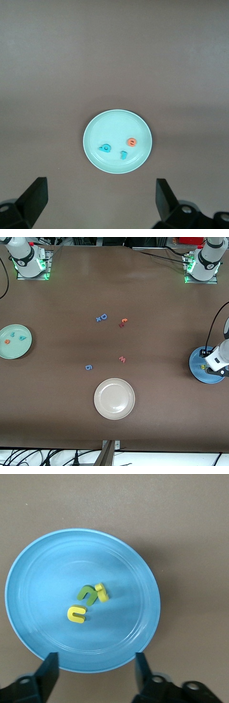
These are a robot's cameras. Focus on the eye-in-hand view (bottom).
* **the blue plate at (x=26, y=564) observed depth:** 22.7cm
